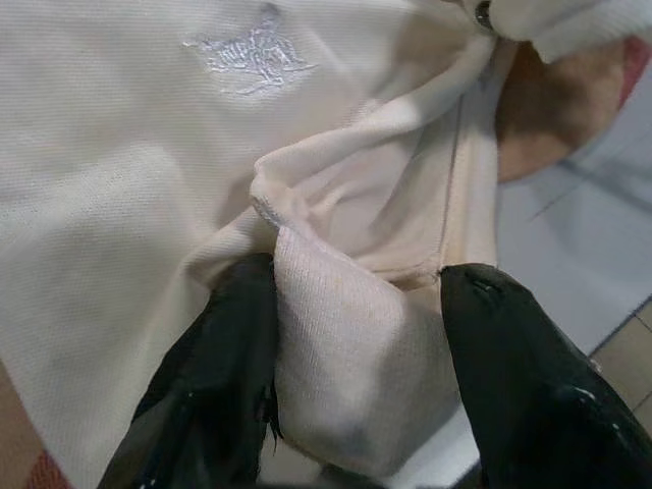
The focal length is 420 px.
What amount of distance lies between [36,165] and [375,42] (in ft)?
0.29

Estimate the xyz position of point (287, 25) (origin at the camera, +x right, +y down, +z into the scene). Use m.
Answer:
(-0.009, -0.052, 0.096)

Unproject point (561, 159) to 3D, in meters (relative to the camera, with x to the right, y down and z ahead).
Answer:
(0.084, -0.032, 0.147)

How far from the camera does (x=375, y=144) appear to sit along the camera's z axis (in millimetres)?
115

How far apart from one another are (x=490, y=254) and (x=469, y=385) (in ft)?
0.20

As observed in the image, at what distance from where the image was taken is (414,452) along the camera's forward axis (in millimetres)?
92

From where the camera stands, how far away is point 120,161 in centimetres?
8.6

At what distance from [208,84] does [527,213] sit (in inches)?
4.20

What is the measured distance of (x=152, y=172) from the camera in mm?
89

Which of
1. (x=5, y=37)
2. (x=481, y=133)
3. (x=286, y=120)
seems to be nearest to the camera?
(x=5, y=37)

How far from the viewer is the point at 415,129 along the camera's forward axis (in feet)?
0.40

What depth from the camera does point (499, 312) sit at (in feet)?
0.25

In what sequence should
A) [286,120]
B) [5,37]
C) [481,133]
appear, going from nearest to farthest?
1. [5,37]
2. [286,120]
3. [481,133]

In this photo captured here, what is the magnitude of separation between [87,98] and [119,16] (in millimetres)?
17

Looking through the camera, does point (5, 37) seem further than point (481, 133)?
No

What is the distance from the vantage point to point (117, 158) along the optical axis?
0.09 meters

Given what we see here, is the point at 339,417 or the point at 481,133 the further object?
the point at 481,133

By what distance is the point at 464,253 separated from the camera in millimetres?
126

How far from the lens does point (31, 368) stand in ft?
0.26

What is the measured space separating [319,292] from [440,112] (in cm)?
7.5

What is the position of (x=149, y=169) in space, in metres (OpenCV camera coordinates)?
(-0.039, -0.017, 0.089)

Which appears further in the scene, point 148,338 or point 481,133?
point 481,133
